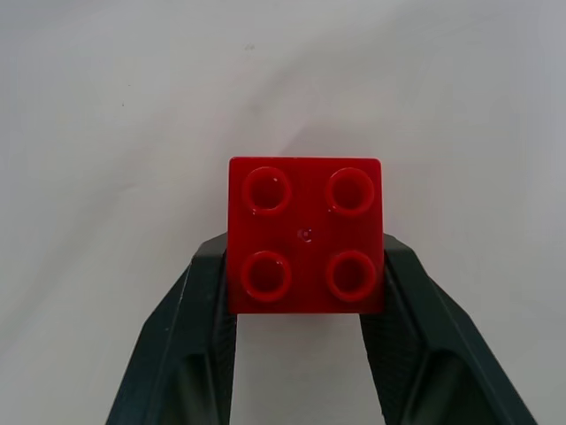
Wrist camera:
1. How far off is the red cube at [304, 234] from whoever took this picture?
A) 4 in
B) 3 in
B
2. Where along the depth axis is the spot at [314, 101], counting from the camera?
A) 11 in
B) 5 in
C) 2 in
B
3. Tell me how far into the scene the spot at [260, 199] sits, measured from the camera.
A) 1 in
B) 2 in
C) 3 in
C
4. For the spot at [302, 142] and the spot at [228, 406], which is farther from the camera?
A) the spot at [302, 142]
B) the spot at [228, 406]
A
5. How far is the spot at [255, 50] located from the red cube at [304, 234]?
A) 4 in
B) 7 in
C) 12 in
A
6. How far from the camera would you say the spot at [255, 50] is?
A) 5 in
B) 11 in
A
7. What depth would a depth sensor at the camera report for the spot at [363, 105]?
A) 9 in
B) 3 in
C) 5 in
C
